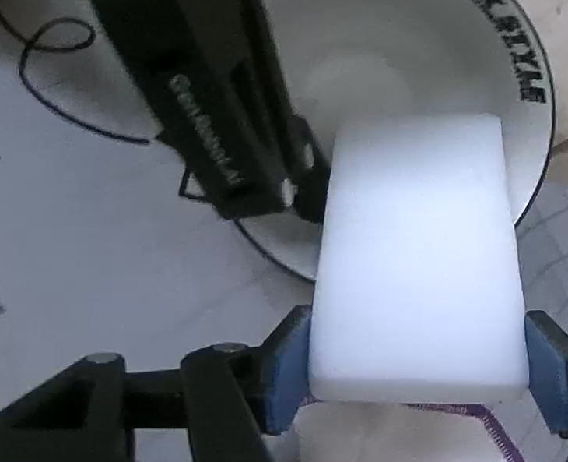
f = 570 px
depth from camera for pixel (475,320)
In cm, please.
Around 12.4 cm.
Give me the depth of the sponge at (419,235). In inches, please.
Around 5.5 in.
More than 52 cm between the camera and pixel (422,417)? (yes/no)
No.
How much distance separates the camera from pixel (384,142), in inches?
Around 6.3 in.
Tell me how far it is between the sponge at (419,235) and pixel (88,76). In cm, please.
Around 17.6 cm.
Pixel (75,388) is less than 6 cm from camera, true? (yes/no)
No.
